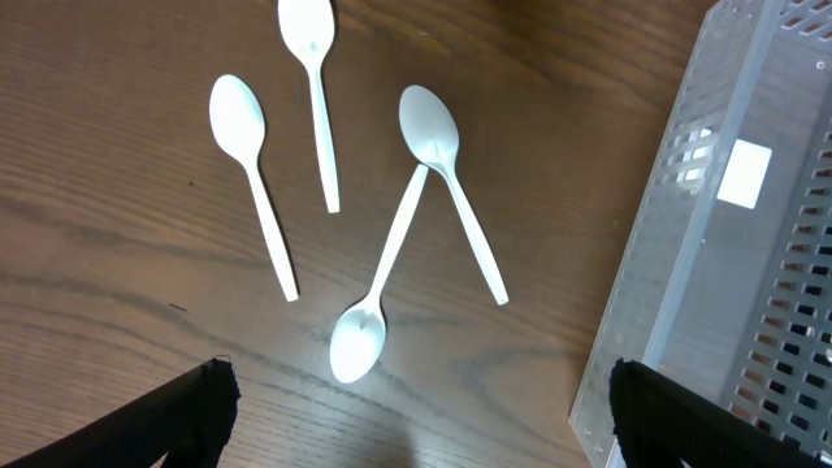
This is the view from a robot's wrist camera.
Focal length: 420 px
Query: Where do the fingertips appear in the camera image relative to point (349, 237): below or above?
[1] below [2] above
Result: 1
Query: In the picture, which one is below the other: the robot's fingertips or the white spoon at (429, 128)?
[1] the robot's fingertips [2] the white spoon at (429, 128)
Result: 1
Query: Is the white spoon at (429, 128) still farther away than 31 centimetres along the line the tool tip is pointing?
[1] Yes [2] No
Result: 2
